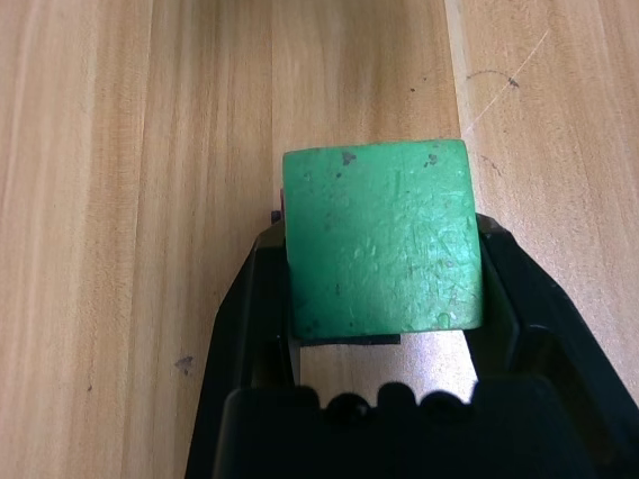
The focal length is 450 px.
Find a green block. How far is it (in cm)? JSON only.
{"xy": [384, 247], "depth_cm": 10.0}
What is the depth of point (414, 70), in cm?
20.2
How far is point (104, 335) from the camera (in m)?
0.181
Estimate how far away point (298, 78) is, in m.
0.204
